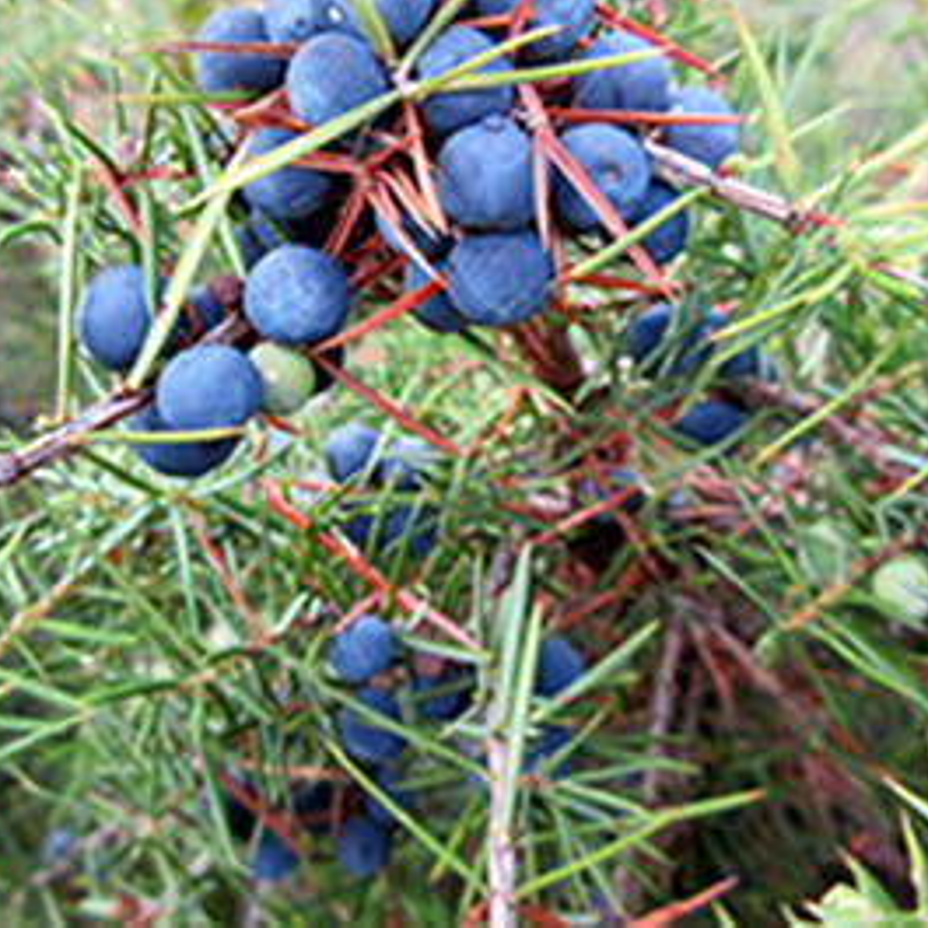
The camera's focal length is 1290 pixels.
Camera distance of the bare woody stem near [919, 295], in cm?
9.3
